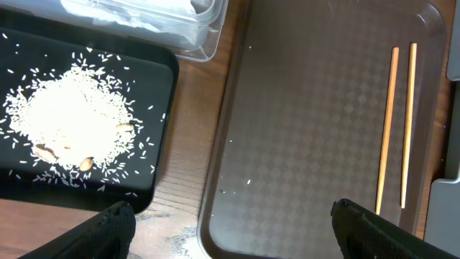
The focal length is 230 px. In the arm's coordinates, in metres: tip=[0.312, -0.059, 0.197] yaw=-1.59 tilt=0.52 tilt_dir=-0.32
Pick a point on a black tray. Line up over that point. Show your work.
Black tray: pixel (48, 39)
Where the gripper would land: (203, 162)
Gap right in the image ≈ -0.184 m
Gap up in the image ≈ 0.144 m
Image right, in the arm's axes = (cos(yaw), sin(yaw)) = (cos(-1.59), sin(-1.59)) = (-0.019, -1.000)
Image up, in the arm's axes = (-sin(yaw), cos(yaw)) = (1.000, -0.019)
Move = gap right · image right + gap up · image up = -0.184 · (-0.019, -1.000) + 0.144 · (1.000, -0.019) = (0.147, 0.181) m
Target = tip + move = (0.312, -0.059) + (0.147, 0.181) = (0.459, 0.122) m
Distance to move = √(0.147² + 0.181²) = 0.233 m
Lined up before the move (within 0.02 m)? 0.233 ≥ 0.02, so no
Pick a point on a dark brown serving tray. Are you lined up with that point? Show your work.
Dark brown serving tray: pixel (296, 158)
Where the gripper would land: (203, 162)
Gap right in the image ≈ 0.124 m
Gap up in the image ≈ 0.005 m
Image right, in the arm's axes = (cos(yaw), sin(yaw)) = (cos(-1.59), sin(-1.59)) = (-0.019, -1.000)
Image up, in the arm's axes = (-sin(yaw), cos(yaw)) = (1.000, -0.019)
Move = gap right · image right + gap up · image up = 0.124 · (-0.019, -1.000) + 0.005 · (1.000, -0.019) = (0.003, -0.124) m
Target = tip + move = (0.312, -0.059) + (0.003, -0.124) = (0.315, -0.183) m
Distance to move = √(0.003² + (-0.124)²) = 0.124 m
Lined up (within 0.02 m)? 0.124 ≥ 0.02, so no
